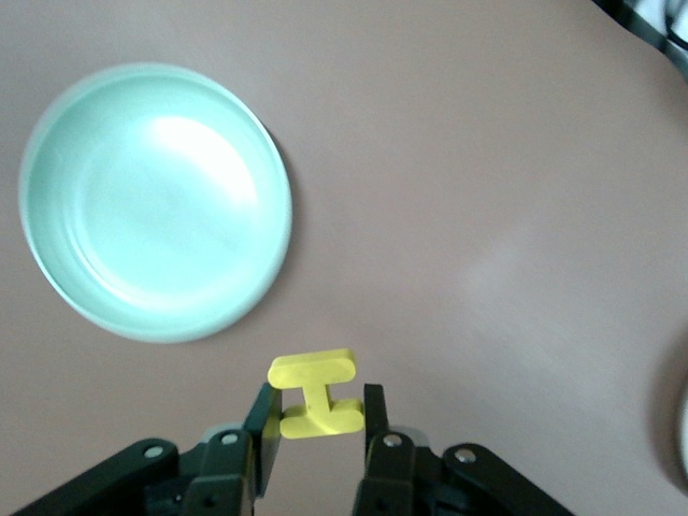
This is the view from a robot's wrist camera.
Please tell me the depth of the spot at pixel (371, 284) as seen from the camera.
[A] 34 centimeters [B] 67 centimeters
A
The yellow letter seen at (314, 395) to the spot at pixel (371, 284), how far?
[A] 19 centimeters [B] 10 centimeters
A
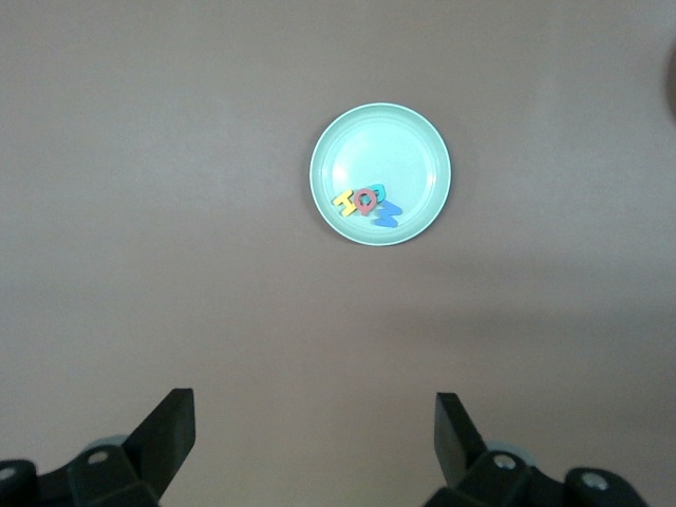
Please tell me the depth of the green plate seen at (387, 143) as seen from the camera.
[A] 59 centimeters [B] 30 centimeters
A
The spot at pixel (382, 426) to the green plate seen at (387, 143), how far?
[A] 44 centimeters [B] 21 centimeters [C] 94 centimeters
A
